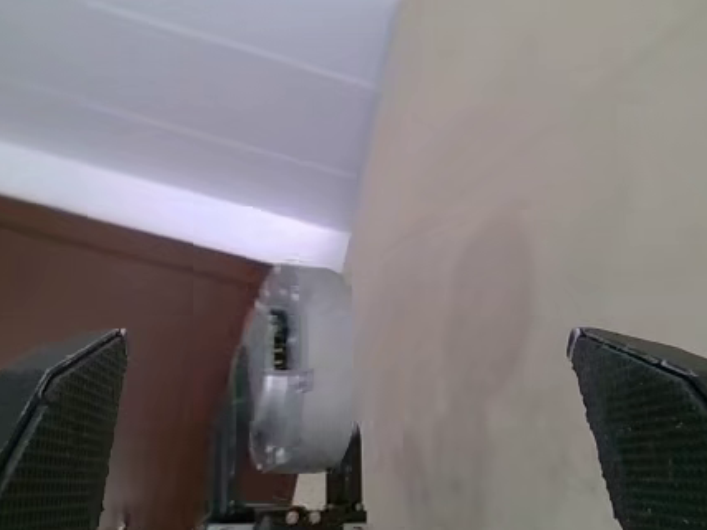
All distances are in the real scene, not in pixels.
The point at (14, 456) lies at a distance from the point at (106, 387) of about 1.2 inches.
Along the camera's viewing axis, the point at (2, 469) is 2.4 inches out.
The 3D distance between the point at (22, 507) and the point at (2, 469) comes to 0.2 inches.
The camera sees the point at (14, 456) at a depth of 2.4 inches.
